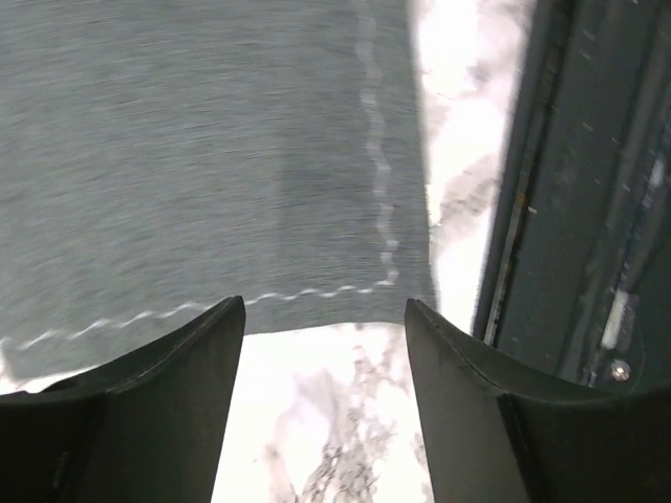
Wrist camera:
point (323, 215) depth estimate: 21.9cm
sensor-to-point (221, 391) distance: 12.7cm
point (213, 248) distance from viewpoint: 22.3cm
point (130, 168) distance from point (468, 304): 20.0cm
distance camera to point (468, 304): 23.9cm
measured depth of point (130, 168): 21.3cm
